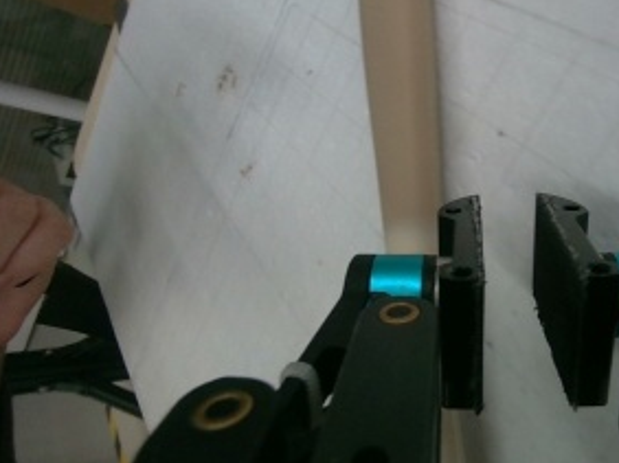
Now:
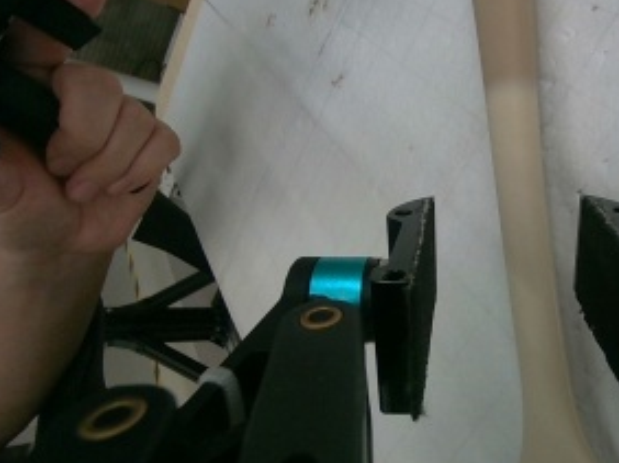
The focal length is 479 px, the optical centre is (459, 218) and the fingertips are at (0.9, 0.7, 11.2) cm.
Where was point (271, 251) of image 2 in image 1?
[183, 352]
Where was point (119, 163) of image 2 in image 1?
out of view
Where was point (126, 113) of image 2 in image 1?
[4, 201]
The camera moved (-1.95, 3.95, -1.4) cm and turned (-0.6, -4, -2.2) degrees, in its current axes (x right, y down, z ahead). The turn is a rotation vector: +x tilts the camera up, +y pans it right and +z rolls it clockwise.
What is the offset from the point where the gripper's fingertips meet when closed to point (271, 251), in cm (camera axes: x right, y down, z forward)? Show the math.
Same point in image 1: (183, 352)
Lens distortion: small
With the camera's turn undone = (183, 352) rotated by (0.6, 4, 2.2) degrees = (222, 332)
Parallax in y = 332 − 251 = 81 px
Pixels from centre = 332 − 218 = 114 px
Depth = (focal length × move down − pixels from centre × move ahead) ÷ parallax = (479 × 3.95 − 114 × (-1.4)) ÷ 81 = (1892.05 − (-159.6)) ÷ 81 = 2051.65 ÷ 81 = 25.3 cm
Right of the camera = (x − centre x) × depth ÷ focal length = (271 − 459) × 25.3 ÷ 479 = -9.9 cm
Down from the camera = (y − centre y) × depth ÷ focal length = (251 − 218) × 25.3 ÷ 479 = 1.7 cm
Offset = (right, down, depth) − fingertips = (-9.9, 1.7, 25.3) − (0.9, 0.7, 11.2) = (-10.8, 1.0, 14.1) cm
Between the fingers? no
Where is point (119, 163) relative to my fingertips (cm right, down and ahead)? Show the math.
Same point in image 1: out of view, so can't triangulate
Estimated depth ≈ 22.5 cm
Right of the camera = (x − centre x) × depth ÷ focal length = (119 − 459) × 22.5 ÷ 479 = -16.0 cm
Down from the camera = (y − centre y) × depth ÷ focal length = (163 − 218) × 22.5 ÷ 479 = -2.6 cm
Offset = (right, down, depth) − fingertips = (-16.0, -2.6, 22.5) − (0.9, 0.7, 11.2) = (-16.9, -3.3, 11.3) cm
Between the fingers? no
